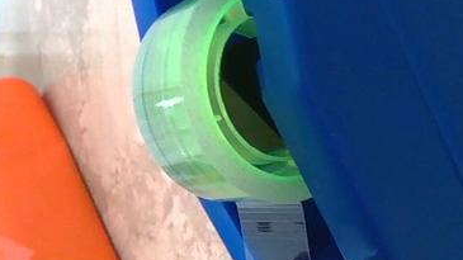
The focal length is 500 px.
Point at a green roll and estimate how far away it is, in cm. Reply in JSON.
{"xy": [209, 141], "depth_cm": 8.3}
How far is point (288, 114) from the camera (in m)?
0.08
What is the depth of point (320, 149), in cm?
8.0
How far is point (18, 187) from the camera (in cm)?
33.0
